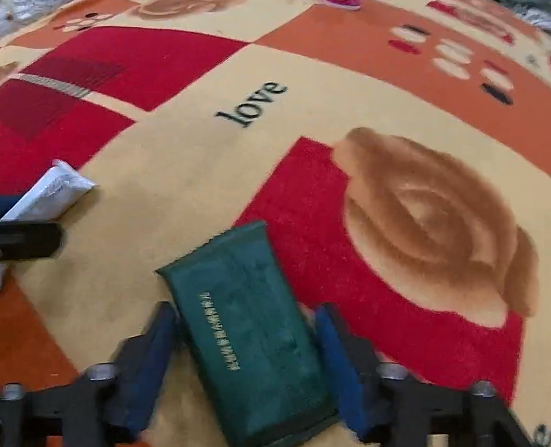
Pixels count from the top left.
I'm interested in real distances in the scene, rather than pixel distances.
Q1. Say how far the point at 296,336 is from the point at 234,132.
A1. 9.8 cm.

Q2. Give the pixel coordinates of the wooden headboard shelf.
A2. Not in this picture.

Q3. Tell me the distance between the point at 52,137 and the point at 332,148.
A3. 15.4 cm.

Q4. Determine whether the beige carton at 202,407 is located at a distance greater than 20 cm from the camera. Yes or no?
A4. Not in the image.

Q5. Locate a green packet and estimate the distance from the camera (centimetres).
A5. 253,337, 9.0 cm

